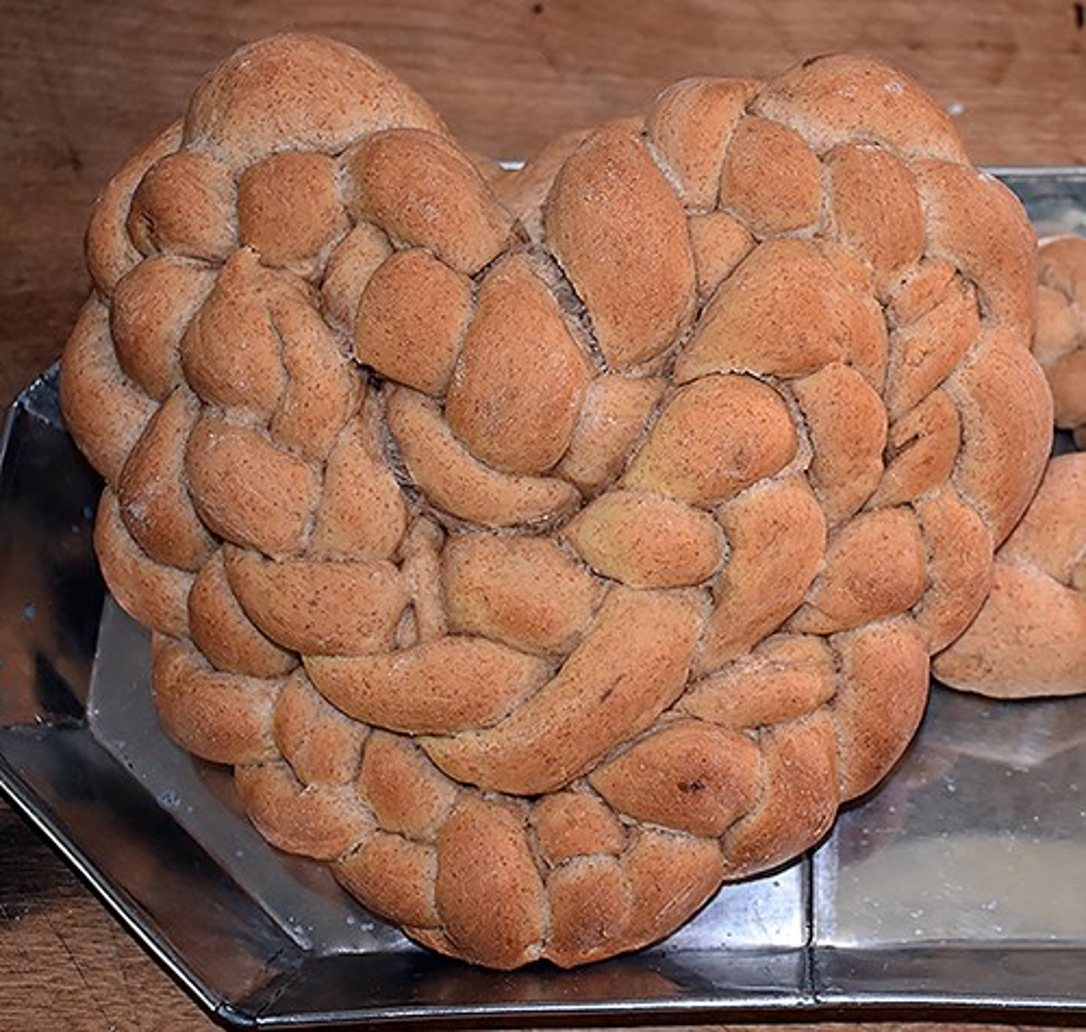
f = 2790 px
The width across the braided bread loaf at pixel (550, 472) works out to 290 mm.
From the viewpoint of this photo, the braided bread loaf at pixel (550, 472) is 837 mm away.
